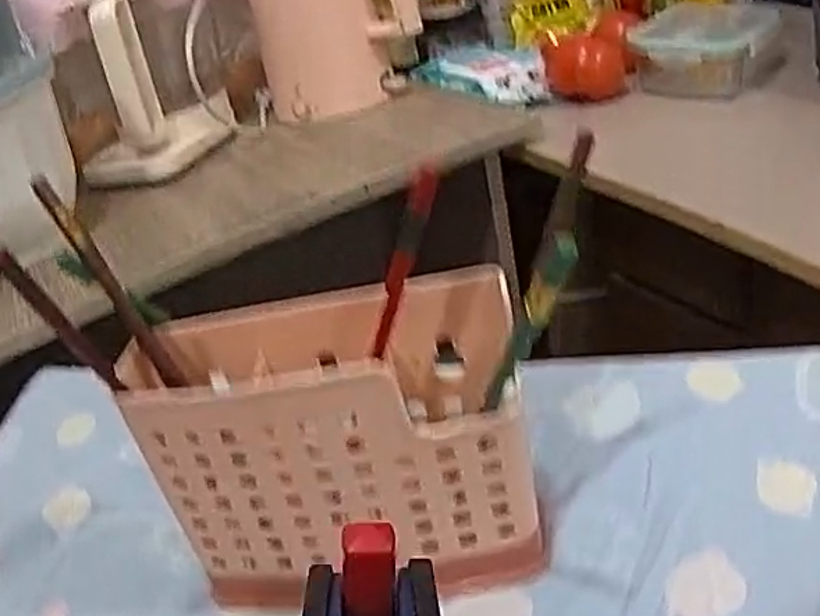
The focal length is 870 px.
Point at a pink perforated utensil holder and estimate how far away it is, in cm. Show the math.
Position in the image: (270, 466)
Opposite edges: (155, 476), (524, 421)
Size in the image = sqrt((524 - 155)^2 + (476 - 421)^2) = 373 px
True size: about 17.9 cm
Distance from the camera = focal length * true size / size in the image = 870 * 17.9 / 373 = 41.8 cm
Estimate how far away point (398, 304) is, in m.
0.408
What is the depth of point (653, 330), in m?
0.982
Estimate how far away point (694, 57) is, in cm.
81.4
